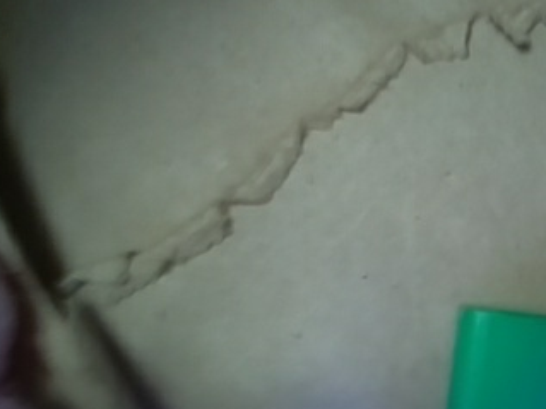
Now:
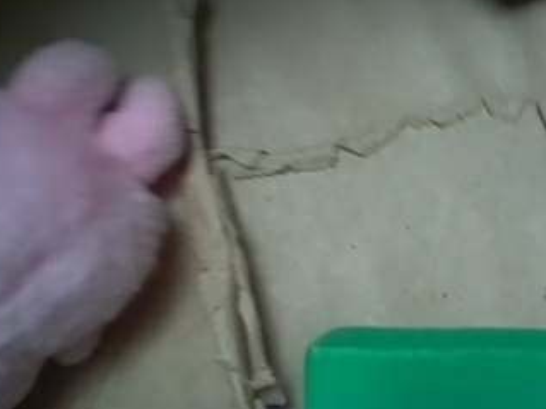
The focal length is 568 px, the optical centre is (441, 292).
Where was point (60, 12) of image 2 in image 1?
out of view
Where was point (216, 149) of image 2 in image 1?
[69, 277]
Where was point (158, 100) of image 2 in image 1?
out of view
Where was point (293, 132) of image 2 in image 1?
[159, 208]
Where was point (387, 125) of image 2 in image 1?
[282, 142]
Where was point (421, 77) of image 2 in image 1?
[305, 50]
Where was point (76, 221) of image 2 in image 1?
out of view
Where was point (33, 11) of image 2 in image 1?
out of view
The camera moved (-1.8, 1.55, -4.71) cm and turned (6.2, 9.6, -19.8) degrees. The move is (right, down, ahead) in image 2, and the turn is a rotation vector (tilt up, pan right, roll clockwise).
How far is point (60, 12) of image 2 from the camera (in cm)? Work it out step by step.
Match in image 1: out of view, so can't triangulate
Depth ≈ 11.1 cm
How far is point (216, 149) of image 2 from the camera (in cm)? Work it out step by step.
Match in image 1: (69, 277)
Lens distortion: too large to triangulate
Depth ≈ 12.1 cm
